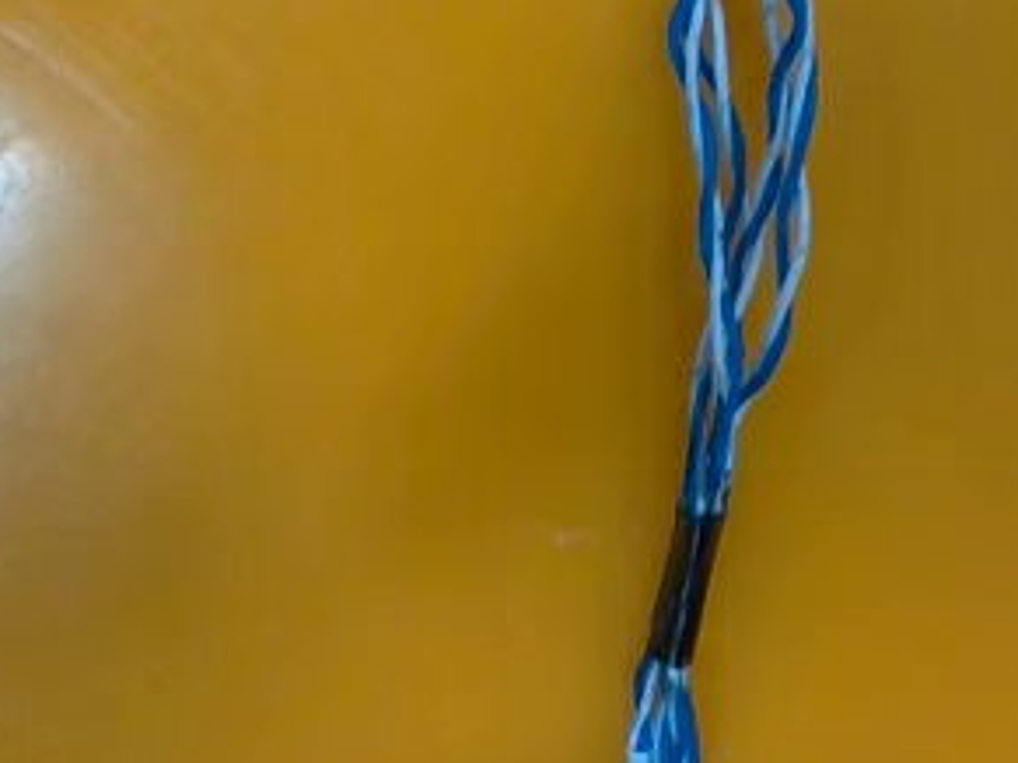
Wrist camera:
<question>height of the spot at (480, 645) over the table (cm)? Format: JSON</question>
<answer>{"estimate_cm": 0.0}</answer>
